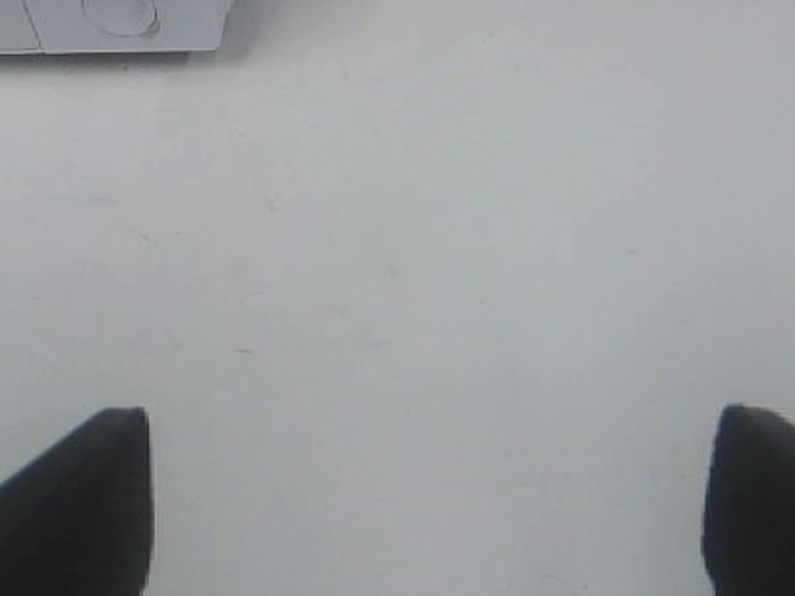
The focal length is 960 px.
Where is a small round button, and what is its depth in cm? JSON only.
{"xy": [120, 10], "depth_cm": 49.0}
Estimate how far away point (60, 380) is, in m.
0.404
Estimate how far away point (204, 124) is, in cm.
50.1
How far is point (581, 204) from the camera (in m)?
0.468
